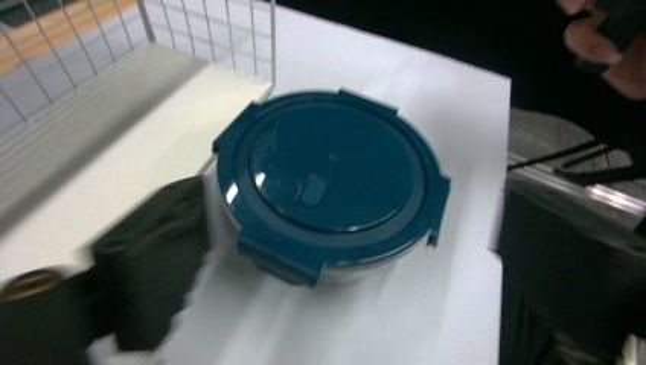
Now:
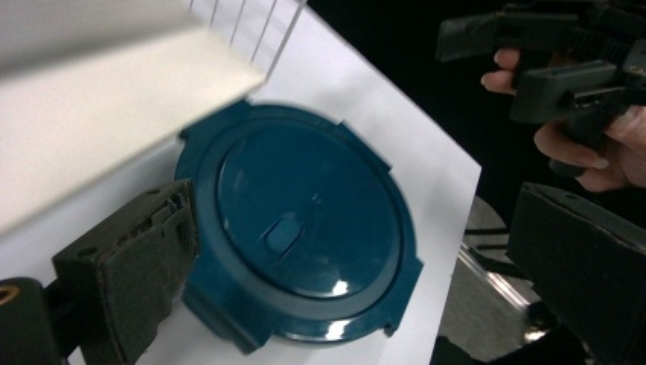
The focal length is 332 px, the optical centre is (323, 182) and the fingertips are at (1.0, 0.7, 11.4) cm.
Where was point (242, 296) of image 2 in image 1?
[294, 245]
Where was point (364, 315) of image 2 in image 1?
[405, 231]
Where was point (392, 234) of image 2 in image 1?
[412, 163]
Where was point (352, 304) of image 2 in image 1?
[392, 226]
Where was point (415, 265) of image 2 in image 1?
[442, 181]
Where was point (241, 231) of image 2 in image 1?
[279, 199]
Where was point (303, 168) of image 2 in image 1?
[316, 137]
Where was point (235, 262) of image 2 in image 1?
[282, 222]
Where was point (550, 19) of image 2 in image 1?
out of view
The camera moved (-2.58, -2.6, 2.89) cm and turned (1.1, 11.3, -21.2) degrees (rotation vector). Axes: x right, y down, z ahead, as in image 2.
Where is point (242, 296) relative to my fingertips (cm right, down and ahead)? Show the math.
In image 1: (294, 245)
Lens distortion: small
Corrected for the turn = (294, 245) rotated by (-1.1, -11.3, 21.2) degrees = (204, 227)
Disparity in y = 227 - 296 = -69 px
Pixels from centre = 227 - 182 = 45 px
Depth = (focal length × move down - pixels from centre × move ahead) / disparity = (332 × (-2.6) - 45 × 2.89) / (-69) = (-863.2 - 130.05) / (-69) = -993.25 / (-69) = 14.4 cm
Right of the camera = (x - centre x) × depth / focal length = (242 - 323) × 14.4 / 332 = -3.5 cm
Down from the camera = (y - centre y) × depth / focal length = (296 - 182) × 14.4 / 332 = 4.9 cm
Offset = (right, down, depth) - fingertips = (-3.5, 4.9, 14.4) - (1.0, 0.7, 11.4) = (-4.5, 4.2, 3.0) cm
If I closed now, would that point be between the fingertips? no
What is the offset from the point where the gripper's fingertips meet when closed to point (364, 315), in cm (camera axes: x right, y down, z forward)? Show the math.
In image 1: (405, 231)
Lens distortion: small
Corrected for the turn = (405, 231) rotated by (-1.1, -11.3, 21.2) degrees = (316, 250)
Disparity in y = 250 - 315 = -65 px
Pixels from centre = 250 - 182 = 68 px
Depth = (focal length × move down - pixels from centre × move ahead) / disparity = (332 × (-2.6) - 68 × 2.89) / (-65) = (-863.2 - 196.52) / (-65) = -1059.72 / (-65) = 16.3 cm
Right of the camera = (x - centre x) × depth / focal length = (364 - 323) × 16.3 / 332 = 2.0 cm
Down from the camera = (y - centre y) × depth / focal length = (315 - 182) × 16.3 / 332 = 6.5 cm
Offset = (right, down, depth) - fingertips = (2.0, 6.5, 16.3) - (1.0, 0.7, 11.4) = (1.0, 5.8, 4.9) cm
If I closed now, would that point be between the fingertips? no
